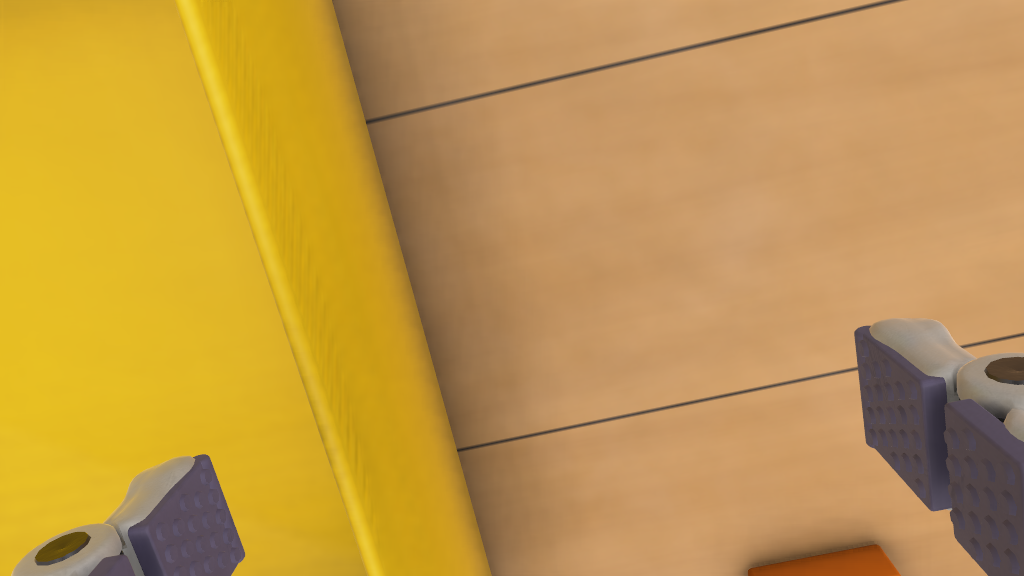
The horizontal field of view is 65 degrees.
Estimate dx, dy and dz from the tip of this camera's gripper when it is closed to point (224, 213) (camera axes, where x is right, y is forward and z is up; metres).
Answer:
(-0.104, 0.134, 0.055)

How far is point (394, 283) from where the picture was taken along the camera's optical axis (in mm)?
260

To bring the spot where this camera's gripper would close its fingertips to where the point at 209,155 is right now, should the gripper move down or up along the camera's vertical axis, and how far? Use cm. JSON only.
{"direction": "up", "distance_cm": 7.4}

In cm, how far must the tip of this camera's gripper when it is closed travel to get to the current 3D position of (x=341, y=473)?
4.8

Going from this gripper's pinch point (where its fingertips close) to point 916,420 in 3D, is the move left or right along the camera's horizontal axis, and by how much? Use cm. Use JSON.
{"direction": "right", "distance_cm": 5.6}

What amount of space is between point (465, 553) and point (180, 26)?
0.200m

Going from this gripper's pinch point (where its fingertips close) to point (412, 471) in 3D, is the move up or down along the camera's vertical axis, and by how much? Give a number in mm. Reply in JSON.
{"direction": "down", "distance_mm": 23}

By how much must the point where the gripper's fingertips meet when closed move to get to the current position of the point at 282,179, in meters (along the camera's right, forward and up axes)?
(-0.052, 0.022, 0.051)

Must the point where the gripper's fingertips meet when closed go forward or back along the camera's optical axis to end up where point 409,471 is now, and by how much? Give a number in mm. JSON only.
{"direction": "forward", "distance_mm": 78}

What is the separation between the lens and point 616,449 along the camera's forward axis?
31.7cm

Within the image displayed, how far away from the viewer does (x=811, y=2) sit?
0.872 ft

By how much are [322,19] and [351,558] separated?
0.208 meters

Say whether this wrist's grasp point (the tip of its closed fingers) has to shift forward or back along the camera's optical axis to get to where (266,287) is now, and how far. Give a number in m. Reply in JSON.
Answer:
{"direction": "forward", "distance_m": 0.143}

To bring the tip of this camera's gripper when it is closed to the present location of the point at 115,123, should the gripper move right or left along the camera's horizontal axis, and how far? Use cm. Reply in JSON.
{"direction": "left", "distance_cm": 13.6}

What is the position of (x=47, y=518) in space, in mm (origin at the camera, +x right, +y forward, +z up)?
(-183, 319, -91)

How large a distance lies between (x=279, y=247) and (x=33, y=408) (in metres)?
0.205

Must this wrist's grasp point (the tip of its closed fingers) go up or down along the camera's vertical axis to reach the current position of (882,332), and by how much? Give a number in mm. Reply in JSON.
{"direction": "up", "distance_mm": 21}

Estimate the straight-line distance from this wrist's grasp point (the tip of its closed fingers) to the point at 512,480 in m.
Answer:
0.181

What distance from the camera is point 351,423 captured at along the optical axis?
0.180m

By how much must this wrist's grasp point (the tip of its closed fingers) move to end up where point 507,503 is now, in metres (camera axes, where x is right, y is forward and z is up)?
(-0.006, 0.178, -0.058)
